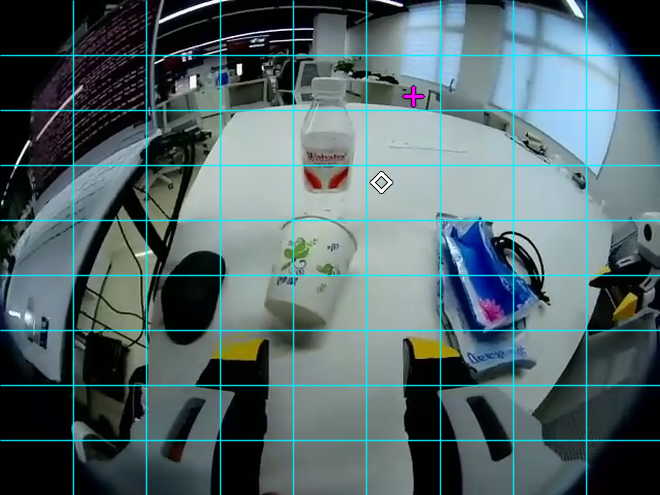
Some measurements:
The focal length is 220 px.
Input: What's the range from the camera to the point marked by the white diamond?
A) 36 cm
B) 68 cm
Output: A) 36 cm
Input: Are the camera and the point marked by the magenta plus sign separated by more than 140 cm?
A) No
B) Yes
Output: B) Yes
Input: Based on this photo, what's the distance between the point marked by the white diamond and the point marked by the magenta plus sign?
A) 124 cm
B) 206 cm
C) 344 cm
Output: C) 344 cm
